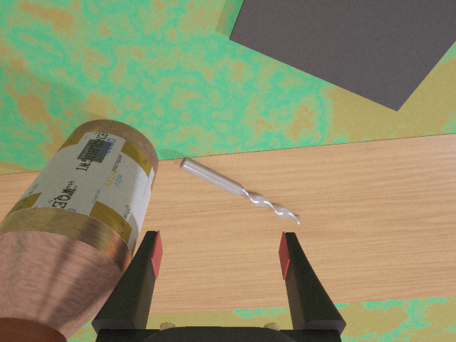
closer to TCP (the bottle at (x=74, y=232)/the point at (x=448, y=86)) = the bottle at (x=74, y=232)
the point at (x=16, y=130) lateral side vs the fingertips = left
measured fingertip distance to the drill bit at (x=234, y=187) = 6.0 cm
jaw tips to the point at (x=454, y=200) forward along the gripper's pointing direction = 6.6 cm
